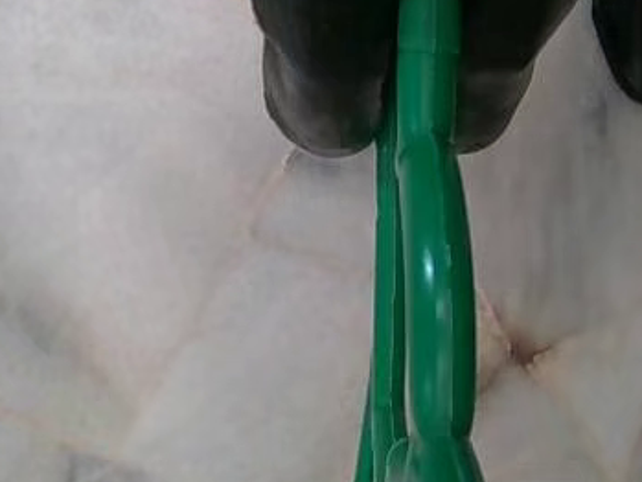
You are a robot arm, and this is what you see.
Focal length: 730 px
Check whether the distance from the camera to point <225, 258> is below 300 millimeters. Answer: No.
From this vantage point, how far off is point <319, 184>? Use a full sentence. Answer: The depth of point <319, 184> is 625 millimeters.
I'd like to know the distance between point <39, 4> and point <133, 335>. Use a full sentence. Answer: The distance of point <39, 4> from point <133, 335> is about 293 millimeters.
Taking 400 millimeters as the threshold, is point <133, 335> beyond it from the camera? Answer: Yes.
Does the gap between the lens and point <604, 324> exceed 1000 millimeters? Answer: No.
